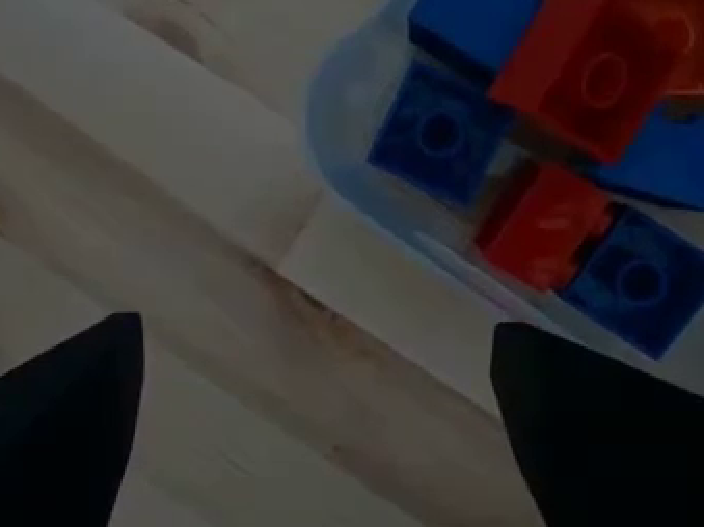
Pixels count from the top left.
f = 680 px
**Question:** Tell me the width of the small blue block @ [651, 279] in the real world. Answer in inches.
**Answer:** 1.3

**Question:** Tell me the distance from the viewpoint to the small blue block @ [651, 279]. Answer in inches.
**Answer:** 7.4

